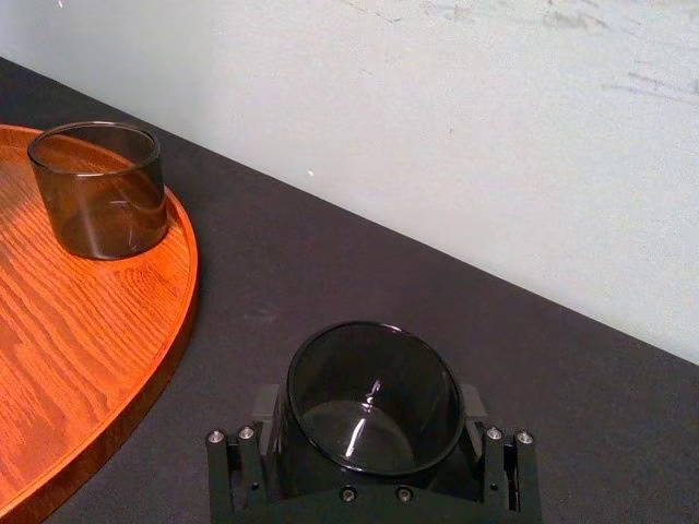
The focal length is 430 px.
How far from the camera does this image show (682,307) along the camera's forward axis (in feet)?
0.925

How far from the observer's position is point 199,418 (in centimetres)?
19.9

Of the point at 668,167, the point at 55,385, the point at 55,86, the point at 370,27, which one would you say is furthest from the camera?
the point at 55,86

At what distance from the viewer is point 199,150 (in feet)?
1.318

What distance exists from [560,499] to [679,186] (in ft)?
0.624

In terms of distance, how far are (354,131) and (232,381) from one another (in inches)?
8.21

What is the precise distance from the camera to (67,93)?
0.446 m

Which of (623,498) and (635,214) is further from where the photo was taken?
(635,214)

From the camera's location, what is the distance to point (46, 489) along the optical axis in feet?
0.499

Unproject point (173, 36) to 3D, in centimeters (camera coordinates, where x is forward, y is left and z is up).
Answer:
(36.7, 15.4, 20.0)

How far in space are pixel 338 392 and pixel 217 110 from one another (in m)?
0.296

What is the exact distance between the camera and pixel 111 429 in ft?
0.572

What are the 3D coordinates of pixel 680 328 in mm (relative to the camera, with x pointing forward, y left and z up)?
(289, -223, -40)

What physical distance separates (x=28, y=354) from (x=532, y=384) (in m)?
0.265

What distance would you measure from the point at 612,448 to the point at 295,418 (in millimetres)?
178

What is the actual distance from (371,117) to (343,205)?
8.1 cm

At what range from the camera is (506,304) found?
0.995ft

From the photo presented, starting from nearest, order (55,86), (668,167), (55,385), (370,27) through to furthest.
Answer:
(55,385) → (668,167) → (370,27) → (55,86)

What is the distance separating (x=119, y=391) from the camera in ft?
0.646

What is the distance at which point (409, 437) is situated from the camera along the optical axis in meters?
0.188

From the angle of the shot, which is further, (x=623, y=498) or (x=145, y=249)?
(x=145, y=249)

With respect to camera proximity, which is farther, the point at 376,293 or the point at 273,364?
the point at 376,293

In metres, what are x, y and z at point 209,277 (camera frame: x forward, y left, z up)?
(0.271, 0.090, -0.006)
